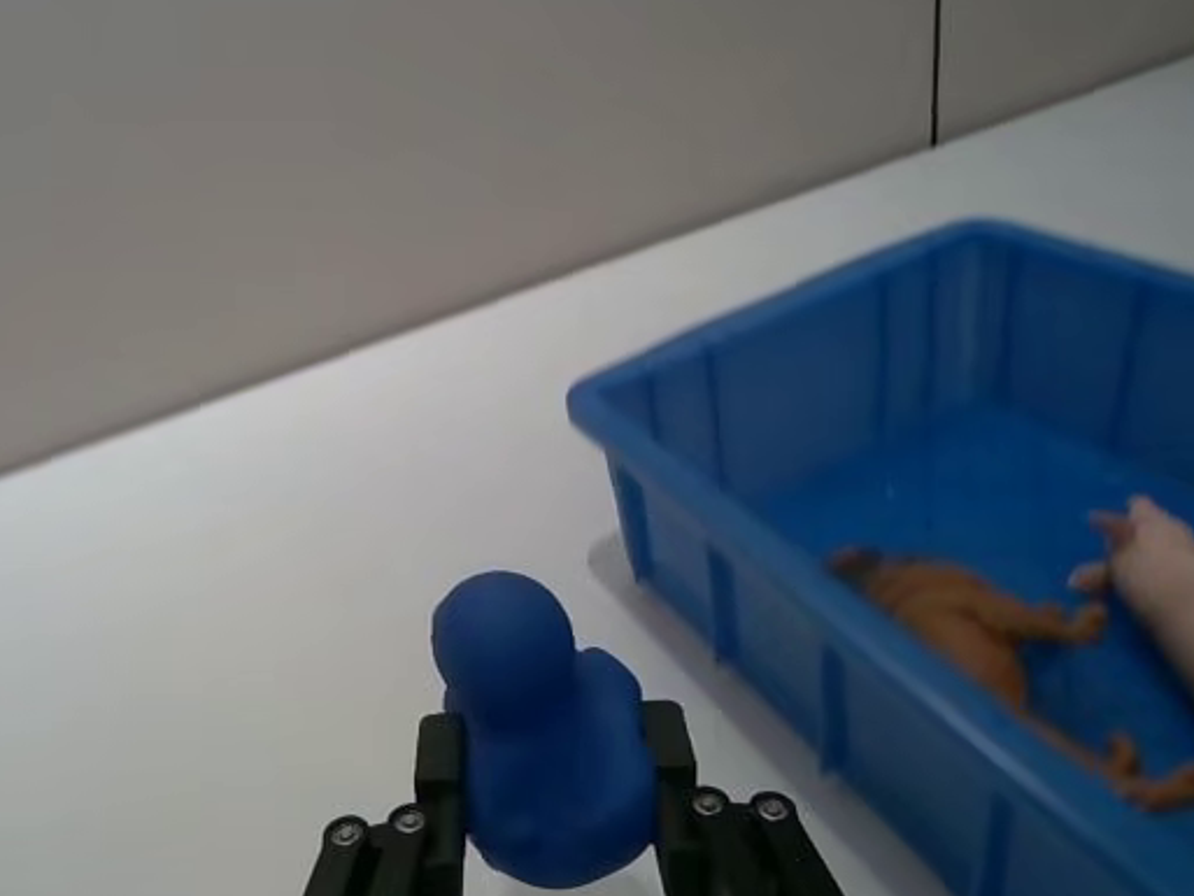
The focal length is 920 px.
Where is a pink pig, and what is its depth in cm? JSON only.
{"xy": [1178, 582], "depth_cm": 22.2}
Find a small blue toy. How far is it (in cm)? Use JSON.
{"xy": [562, 787], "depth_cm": 15.7}
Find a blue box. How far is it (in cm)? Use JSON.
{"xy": [976, 385], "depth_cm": 33.5}
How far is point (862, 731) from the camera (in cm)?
20.4
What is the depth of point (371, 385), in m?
0.450
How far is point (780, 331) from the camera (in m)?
0.289
